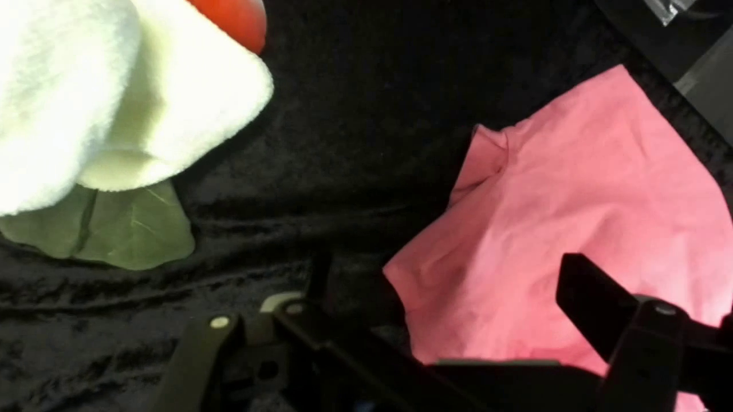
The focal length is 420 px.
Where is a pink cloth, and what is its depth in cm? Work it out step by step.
Pixel: (586, 182)
Edge pixels: (405, 306), (711, 177)
Size in the image = sqrt((711 - 405)^2 + (306 - 177)^2) = 332 px
Physical size: about 22.9 cm
Distance = focal length * physical size / size in the image = 420 * 22.9 / 332 = 29.0 cm
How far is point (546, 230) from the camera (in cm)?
27.7
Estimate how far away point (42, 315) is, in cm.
26.6
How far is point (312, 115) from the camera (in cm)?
27.1
